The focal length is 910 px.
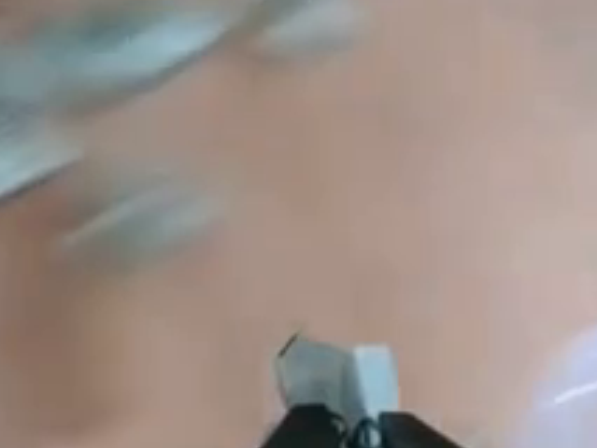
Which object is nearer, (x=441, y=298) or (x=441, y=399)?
(x=441, y=399)

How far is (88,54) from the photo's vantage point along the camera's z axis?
1.149 feet

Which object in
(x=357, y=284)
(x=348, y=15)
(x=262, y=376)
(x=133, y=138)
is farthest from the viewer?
(x=348, y=15)

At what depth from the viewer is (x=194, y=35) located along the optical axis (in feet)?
1.240

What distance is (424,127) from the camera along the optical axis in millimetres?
369

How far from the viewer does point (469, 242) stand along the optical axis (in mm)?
323

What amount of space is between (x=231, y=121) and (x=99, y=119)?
4.9 cm

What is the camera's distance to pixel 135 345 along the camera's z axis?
0.255 metres

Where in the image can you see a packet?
[343,376]

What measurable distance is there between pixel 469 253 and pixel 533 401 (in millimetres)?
63

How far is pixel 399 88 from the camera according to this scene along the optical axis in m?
0.385

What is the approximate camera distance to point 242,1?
1.331 feet

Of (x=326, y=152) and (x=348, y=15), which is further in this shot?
(x=348, y=15)

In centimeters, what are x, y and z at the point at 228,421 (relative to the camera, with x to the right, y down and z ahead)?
(-1.9, 5.4, 24.3)

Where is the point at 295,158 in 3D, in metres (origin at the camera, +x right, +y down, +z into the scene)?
(-0.001, -0.024, 0.334)

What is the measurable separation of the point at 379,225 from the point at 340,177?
26 mm

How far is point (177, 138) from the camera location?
32.6cm

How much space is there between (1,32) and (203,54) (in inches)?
3.08
